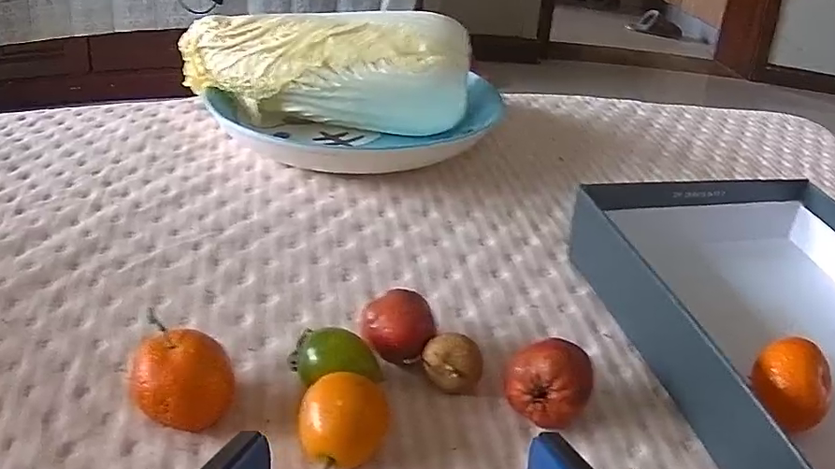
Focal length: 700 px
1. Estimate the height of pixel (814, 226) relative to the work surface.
2.3 cm.
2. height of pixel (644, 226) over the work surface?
1.8 cm.
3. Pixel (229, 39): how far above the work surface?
6.5 cm.
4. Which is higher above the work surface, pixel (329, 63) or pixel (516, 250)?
Pixel (329, 63).
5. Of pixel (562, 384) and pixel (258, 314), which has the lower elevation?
Pixel (258, 314).
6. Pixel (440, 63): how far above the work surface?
6.2 cm.
